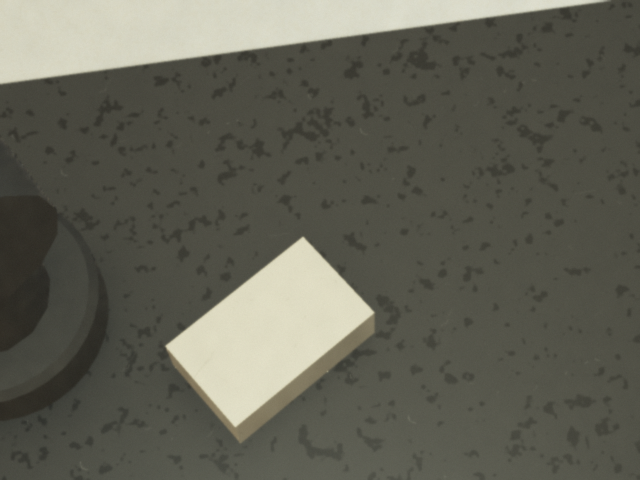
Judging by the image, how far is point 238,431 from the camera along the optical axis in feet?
2.148

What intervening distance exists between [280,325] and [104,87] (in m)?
0.180

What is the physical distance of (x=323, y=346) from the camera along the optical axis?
2.167ft

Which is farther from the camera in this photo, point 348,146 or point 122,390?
point 348,146

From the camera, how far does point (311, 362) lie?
658 mm

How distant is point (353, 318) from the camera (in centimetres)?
66.6

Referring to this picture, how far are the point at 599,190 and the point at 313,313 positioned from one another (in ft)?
0.545

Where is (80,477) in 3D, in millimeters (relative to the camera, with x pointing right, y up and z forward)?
(-114, -113, 668)

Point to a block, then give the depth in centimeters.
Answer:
[271,339], 66.3 centimeters

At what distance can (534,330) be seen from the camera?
68.9 centimetres

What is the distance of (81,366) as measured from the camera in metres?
0.675

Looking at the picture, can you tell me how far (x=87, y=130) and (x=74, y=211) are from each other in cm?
4.8

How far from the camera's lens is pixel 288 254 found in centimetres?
68.0

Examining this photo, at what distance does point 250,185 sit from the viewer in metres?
0.727

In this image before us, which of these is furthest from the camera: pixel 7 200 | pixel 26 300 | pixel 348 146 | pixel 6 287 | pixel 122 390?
pixel 348 146

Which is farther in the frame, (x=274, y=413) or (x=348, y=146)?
(x=348, y=146)

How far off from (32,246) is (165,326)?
5.52 inches

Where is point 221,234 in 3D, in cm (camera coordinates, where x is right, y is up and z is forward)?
(-5.0, 0.3, 71.6)
